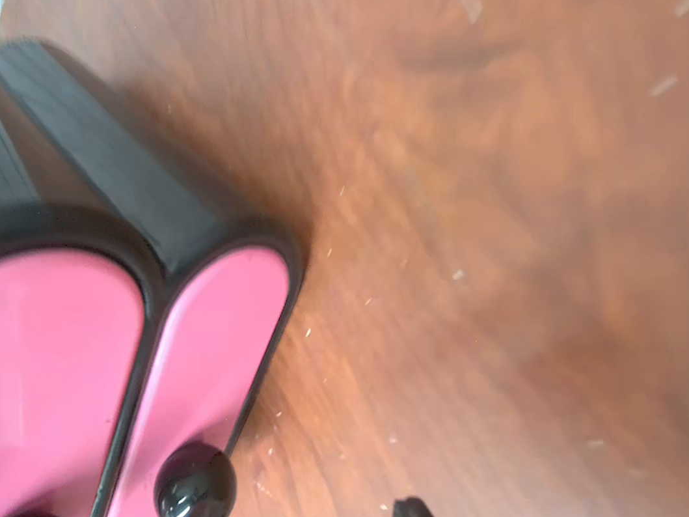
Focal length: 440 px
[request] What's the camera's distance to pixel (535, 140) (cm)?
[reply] 11.9cm
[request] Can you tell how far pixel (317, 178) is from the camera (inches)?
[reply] 6.4in
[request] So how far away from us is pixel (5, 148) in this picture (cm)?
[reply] 10.2cm
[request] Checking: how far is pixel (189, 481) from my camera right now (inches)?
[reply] 5.8in
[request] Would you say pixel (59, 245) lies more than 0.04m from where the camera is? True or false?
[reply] true
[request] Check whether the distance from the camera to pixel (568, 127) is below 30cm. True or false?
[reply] true
